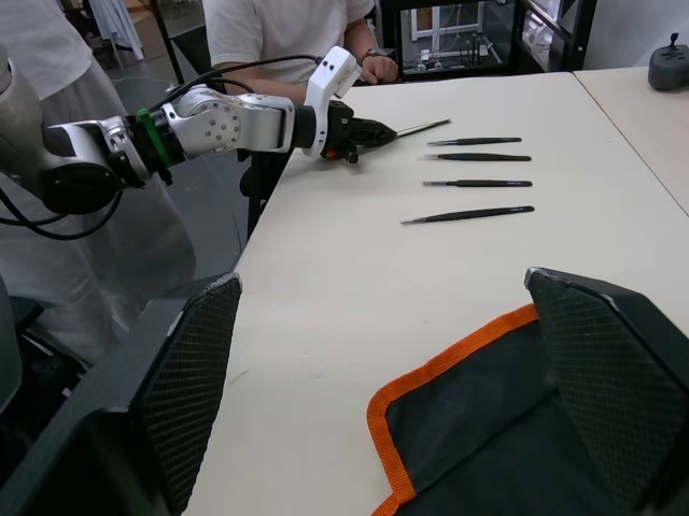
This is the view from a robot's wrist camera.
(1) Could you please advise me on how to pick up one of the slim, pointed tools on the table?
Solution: Grip it gently around the middle of its dark body, keeping clear of the pointed tip.
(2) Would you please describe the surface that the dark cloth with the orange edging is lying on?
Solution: It is lying on a smooth, pale tabletop.
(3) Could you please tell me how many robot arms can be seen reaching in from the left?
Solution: One robot arm.
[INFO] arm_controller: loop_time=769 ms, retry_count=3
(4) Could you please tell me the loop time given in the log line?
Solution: 769 ms
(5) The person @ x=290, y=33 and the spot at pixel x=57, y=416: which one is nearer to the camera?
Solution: The spot at pixel x=57, y=416.
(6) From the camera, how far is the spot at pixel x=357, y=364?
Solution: The spot at pixel x=357, y=364 sits about 28.6 cm away.
